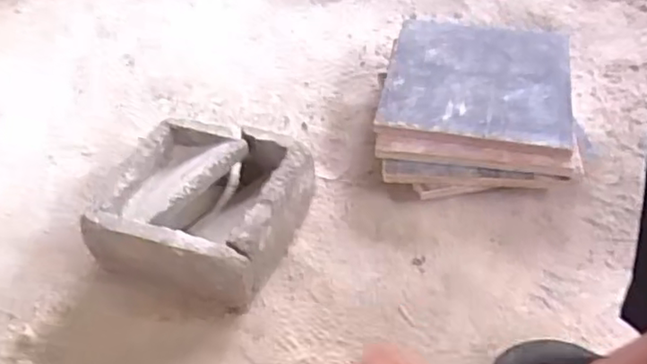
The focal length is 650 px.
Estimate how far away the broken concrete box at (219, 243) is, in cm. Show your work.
Edge pixels: (102, 188), (288, 248)
Actual size: about 23.7 cm
Size in the image = sqrt((288 - 102)^2 + (248 - 188)^2) = 195 px
Depth = focal length * actual size / size in the image = 650 * 23.7 / 195 = 79.0 cm
